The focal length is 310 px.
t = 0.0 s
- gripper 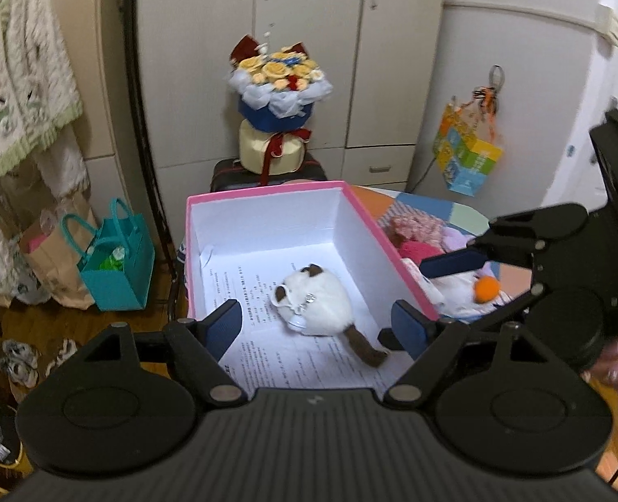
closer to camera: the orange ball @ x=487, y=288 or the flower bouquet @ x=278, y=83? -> the orange ball
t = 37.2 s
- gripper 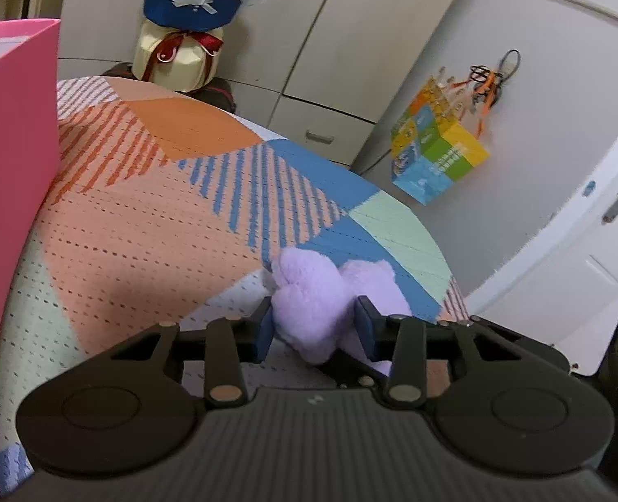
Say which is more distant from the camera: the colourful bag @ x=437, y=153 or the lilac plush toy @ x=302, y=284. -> the colourful bag
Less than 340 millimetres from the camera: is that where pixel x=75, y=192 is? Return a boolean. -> true
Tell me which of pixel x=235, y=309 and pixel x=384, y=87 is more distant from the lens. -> pixel x=384, y=87
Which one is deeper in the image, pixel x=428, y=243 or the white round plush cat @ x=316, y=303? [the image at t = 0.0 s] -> pixel x=428, y=243
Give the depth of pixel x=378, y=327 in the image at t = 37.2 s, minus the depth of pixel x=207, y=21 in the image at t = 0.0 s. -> -545 millimetres
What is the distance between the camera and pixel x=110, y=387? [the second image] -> 56 millimetres
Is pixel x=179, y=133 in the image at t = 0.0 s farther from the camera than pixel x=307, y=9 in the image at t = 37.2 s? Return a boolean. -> true
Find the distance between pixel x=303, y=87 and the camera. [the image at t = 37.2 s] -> 789 millimetres
